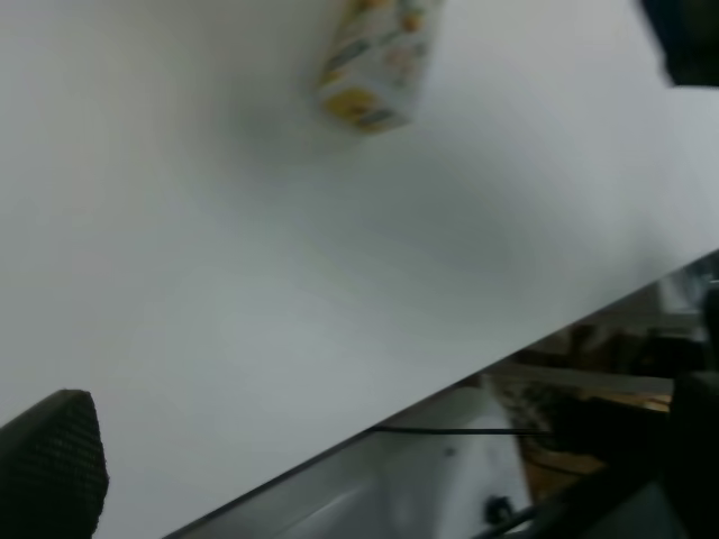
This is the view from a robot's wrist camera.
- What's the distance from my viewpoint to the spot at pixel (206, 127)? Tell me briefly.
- Somewhere near 0.332 metres.
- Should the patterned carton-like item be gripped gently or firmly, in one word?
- Gently.
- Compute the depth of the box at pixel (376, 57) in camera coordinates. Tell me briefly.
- Maybe 0.344 metres.
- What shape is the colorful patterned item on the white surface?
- It looks like a rectangular block or carton.
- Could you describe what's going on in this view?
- A smooth white surface fills most of the view, with a small white, yellow and orange carton-like item near the top. Dark gripper parts poke in at the edges. Past the edge of the surface, at the lower right, there is a blurry jumble with a dark cable and some brownish things.
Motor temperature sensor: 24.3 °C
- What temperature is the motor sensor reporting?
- 24.3 °C
